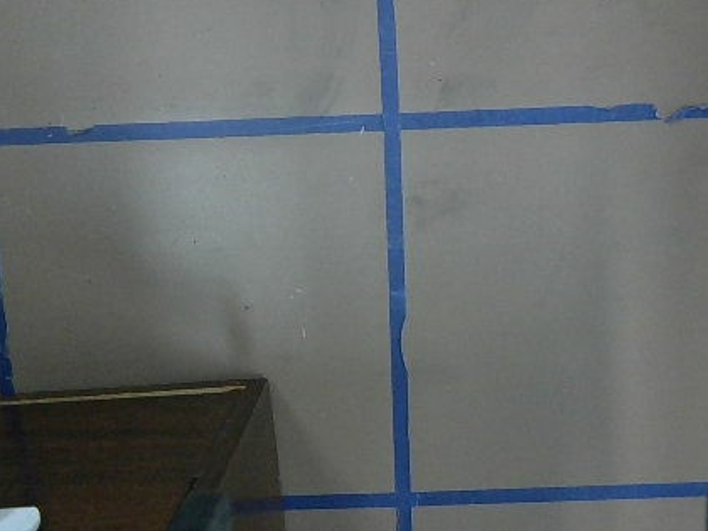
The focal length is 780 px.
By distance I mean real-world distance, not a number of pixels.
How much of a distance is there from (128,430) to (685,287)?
1.087ft

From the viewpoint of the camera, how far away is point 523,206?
1.498 ft

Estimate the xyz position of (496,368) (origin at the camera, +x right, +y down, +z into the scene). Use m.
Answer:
(0.088, 0.063, 0.482)

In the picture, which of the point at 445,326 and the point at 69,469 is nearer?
the point at 69,469

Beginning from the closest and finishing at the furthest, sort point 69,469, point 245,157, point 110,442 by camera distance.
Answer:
point 69,469, point 110,442, point 245,157

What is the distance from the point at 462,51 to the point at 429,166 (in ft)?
0.22

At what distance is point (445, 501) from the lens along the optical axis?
1.654 ft

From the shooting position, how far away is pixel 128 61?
0.45 meters

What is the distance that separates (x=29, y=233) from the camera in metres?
0.48

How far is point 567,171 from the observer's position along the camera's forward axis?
17.72 inches

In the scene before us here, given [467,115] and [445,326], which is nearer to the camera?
[467,115]

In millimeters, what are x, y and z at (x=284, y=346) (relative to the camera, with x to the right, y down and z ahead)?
(-43, 49, 487)

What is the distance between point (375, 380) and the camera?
1.603ft

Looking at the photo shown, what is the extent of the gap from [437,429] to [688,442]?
0.16 meters

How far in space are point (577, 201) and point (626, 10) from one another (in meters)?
0.11

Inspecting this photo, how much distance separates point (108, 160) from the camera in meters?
0.47

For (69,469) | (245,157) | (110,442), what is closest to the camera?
(69,469)

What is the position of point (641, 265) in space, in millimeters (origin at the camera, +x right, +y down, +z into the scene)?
(172, 0, 461)

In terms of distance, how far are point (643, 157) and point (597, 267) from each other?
0.07m

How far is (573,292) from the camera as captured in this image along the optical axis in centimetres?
46.7

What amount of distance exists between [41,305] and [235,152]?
0.15 metres

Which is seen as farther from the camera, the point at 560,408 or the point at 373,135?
the point at 560,408

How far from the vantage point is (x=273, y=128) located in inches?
17.93
